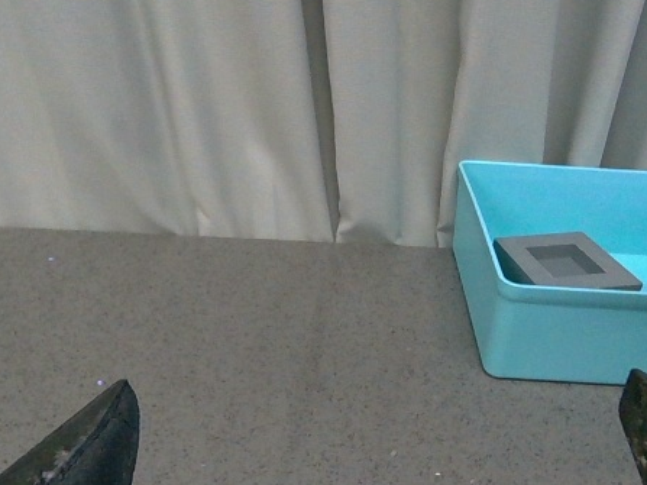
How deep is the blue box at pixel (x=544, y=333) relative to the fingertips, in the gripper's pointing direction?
Approximately 29.6 centimeters
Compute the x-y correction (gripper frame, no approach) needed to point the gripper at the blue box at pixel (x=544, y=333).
17.0 centimeters right, then 19.1 centimeters down
